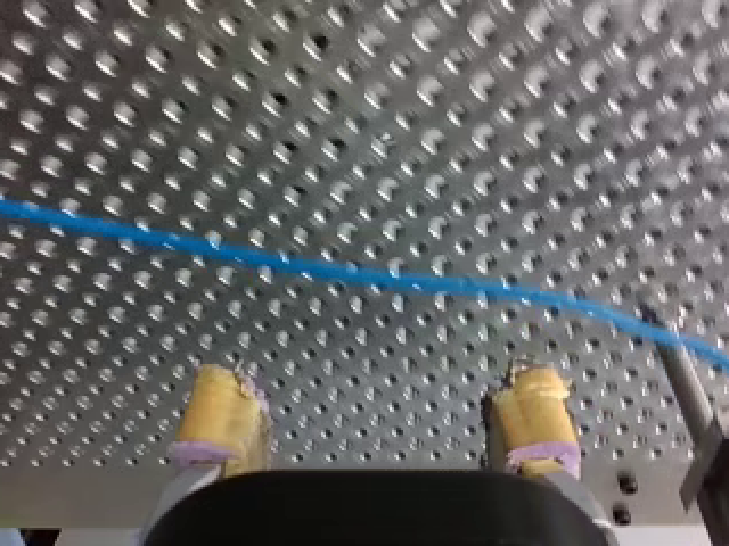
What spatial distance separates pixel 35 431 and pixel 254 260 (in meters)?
0.193

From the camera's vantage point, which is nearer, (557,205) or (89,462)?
(557,205)

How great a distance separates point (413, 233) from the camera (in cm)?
29.7

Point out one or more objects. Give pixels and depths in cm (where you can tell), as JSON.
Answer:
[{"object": "thin post", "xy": [682, 381], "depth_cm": 28.5}, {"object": "blue cable", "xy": [340, 271]}]

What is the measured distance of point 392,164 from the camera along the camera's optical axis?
0.279 meters

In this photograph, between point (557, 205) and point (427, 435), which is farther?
point (427, 435)

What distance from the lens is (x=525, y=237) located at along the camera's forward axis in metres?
0.295

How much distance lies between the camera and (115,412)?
38.1 centimetres

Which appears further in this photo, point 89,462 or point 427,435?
point 89,462

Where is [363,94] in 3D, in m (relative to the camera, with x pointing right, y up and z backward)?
(0.000, 0.068, -0.263)

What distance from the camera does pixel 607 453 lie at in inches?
14.62

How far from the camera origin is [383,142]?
274mm

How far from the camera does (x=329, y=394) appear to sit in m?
0.361

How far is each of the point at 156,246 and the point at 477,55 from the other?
16.2cm

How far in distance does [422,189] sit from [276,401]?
0.150m

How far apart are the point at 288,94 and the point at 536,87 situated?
93mm

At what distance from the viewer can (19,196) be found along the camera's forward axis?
0.986 ft

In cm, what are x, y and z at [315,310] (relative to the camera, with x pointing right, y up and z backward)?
(-2.3, -1.8, -32.8)
